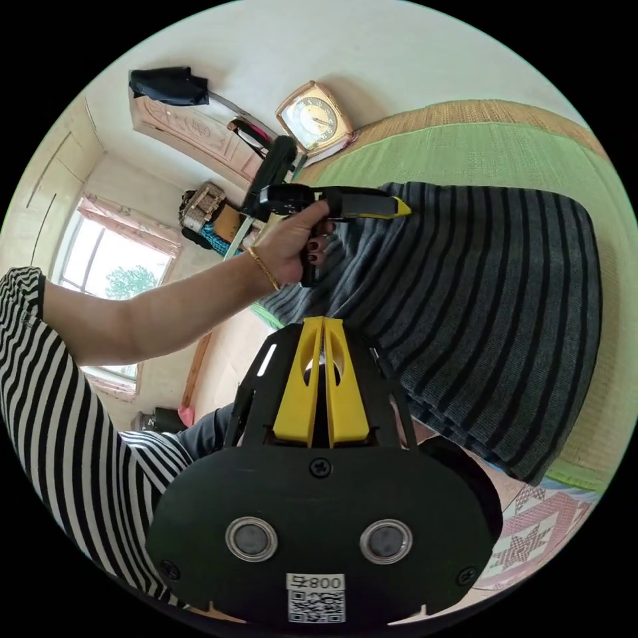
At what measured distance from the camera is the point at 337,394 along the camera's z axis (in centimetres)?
7.3

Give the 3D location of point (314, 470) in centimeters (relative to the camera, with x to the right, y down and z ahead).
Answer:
(-0.2, 4.3, 4.6)

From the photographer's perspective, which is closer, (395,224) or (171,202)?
(395,224)

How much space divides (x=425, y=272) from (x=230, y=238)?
96.81 inches

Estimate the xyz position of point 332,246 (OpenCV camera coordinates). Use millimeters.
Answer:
(25, -163, 370)

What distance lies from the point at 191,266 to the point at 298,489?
316.3cm

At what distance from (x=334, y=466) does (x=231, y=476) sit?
3.0 centimetres

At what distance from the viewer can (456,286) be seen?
177 mm

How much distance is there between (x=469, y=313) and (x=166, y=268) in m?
3.258

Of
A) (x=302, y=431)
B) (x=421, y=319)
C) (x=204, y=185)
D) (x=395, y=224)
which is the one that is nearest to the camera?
(x=302, y=431)

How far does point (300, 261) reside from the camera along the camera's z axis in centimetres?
22.5

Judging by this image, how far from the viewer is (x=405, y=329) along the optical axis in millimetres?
205

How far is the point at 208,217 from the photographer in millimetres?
1686

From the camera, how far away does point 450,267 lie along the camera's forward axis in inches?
7.46

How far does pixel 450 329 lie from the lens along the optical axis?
16.9 cm

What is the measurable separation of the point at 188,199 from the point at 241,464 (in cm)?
275.5

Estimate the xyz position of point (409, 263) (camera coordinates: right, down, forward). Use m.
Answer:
(0.123, -0.084, 0.233)

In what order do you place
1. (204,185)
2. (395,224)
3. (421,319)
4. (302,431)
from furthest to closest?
(204,185) > (395,224) > (421,319) > (302,431)

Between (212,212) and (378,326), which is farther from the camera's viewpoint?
(212,212)

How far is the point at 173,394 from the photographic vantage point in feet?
8.649

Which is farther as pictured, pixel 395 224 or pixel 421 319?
pixel 395 224

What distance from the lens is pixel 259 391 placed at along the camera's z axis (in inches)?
2.84

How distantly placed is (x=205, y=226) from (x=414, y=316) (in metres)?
2.472
